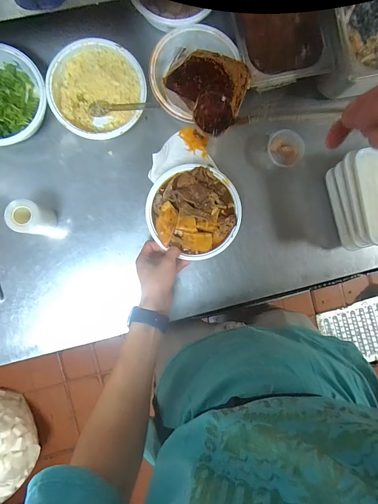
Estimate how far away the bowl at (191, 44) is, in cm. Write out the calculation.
Edges: (222, 31), (163, 109)
Actual size: about 18.2 cm
Size in pixels = sqrt((222 - 163)^2 + (109 - 31)^2) = 98 px
Focal length: about 300 px
Distance = focal length * actual size / size in pixels = 300 * 18.2 / 98 = 55.7 cm
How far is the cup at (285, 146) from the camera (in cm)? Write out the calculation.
Edges: (266, 148), (304, 148)
Actual size: about 7.5 cm
Size in pixels = 304 - 266 = 38 px
Distance = focal length * actual size / size in pixels = 300 * 7.5 / 38 = 59.2 cm
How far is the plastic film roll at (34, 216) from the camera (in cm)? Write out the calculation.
Edges: (4, 212), (57, 223)
Actual size: about 9.8 cm
Size in pixels = sqrt((57 - 4)^2 + (223 - 212)^2) = 54 px
Distance = focal length * actual size / size in pixels = 300 * 9.8 / 54 = 54.4 cm
